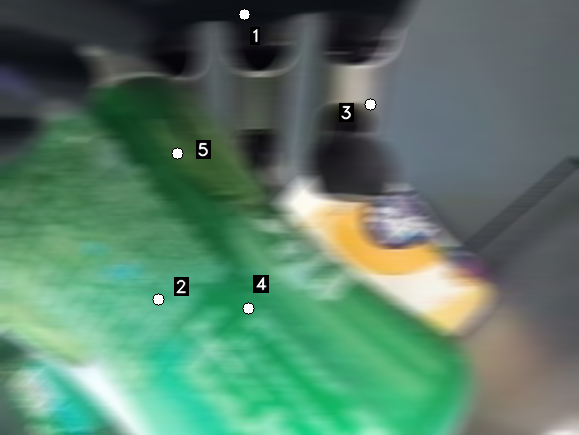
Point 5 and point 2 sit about 2.3 cm from each other.
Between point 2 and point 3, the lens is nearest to point 2.
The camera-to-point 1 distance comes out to 9.1 cm.
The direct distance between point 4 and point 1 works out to 5.5 cm.
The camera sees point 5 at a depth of 7.5 cm.
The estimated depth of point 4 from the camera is 7.0 cm.
